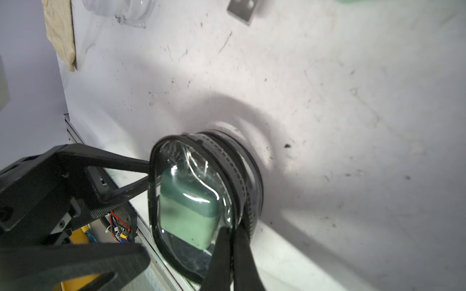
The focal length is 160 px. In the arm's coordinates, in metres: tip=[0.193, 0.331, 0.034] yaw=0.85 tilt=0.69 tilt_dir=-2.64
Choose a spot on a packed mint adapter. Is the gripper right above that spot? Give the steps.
Packed mint adapter: pixel (189, 209)
Going straight down, the gripper lands at: (250, 214)
Gap right in the picture ≈ -0.023 m
Gap up in the picture ≈ 0.011 m
Picture right, in the arm's axes = (cos(yaw), sin(yaw)) = (cos(0.85), sin(0.85)) = (0.660, 0.751)
Picture up, in the arm's axes = (-sin(yaw), cos(yaw)) = (-0.751, 0.660)
Move = gap right * picture right + gap up * picture up = -0.023 * (0.660, 0.751) + 0.011 * (-0.751, 0.660) = (-0.023, -0.010) m
Goal = tip + move = (0.193, 0.331) + (-0.023, -0.010) = (0.170, 0.321) m
Distance to move = sqrt((-0.023)^2 + (-0.010)^2) = 0.025 m
Lined up (within 0.02 m)? 0.025 >= 0.02, so no
